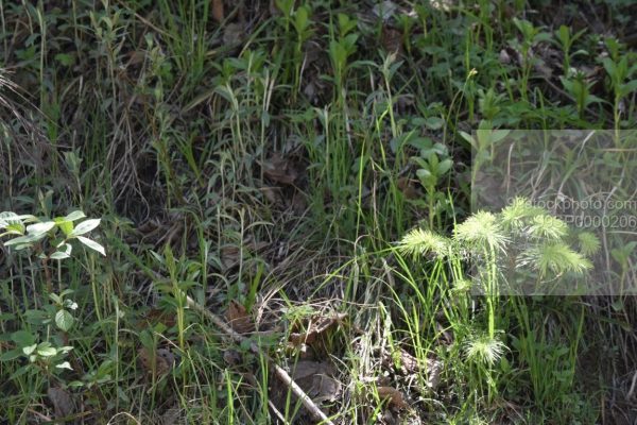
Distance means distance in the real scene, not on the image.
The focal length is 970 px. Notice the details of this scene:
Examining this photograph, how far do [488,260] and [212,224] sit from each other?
0.96 metres

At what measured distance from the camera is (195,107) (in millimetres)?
3707

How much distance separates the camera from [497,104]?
3572 millimetres

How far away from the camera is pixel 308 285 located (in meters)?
3.24

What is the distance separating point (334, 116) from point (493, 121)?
1.86 ft

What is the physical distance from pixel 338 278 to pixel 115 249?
75 cm

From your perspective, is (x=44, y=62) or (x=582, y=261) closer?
(x=582, y=261)

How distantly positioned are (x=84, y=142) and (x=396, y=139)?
1160 mm

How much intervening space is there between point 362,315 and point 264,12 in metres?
1.43

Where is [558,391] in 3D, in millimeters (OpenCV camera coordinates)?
(730, 543, 2949)

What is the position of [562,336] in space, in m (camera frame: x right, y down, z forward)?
(0.78, 0.40, 3.11)

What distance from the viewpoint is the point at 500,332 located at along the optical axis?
2963 mm

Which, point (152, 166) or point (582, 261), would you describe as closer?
point (582, 261)

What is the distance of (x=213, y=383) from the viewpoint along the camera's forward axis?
2857 millimetres

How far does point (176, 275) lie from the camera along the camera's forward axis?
3014mm

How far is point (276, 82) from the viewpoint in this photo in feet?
12.2

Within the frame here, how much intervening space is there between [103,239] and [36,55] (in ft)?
3.26

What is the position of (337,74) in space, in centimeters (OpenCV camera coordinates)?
(7, -51, 359)

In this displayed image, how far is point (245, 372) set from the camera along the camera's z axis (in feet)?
9.74

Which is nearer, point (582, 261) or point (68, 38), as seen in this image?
point (582, 261)

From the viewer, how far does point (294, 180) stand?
11.5 feet
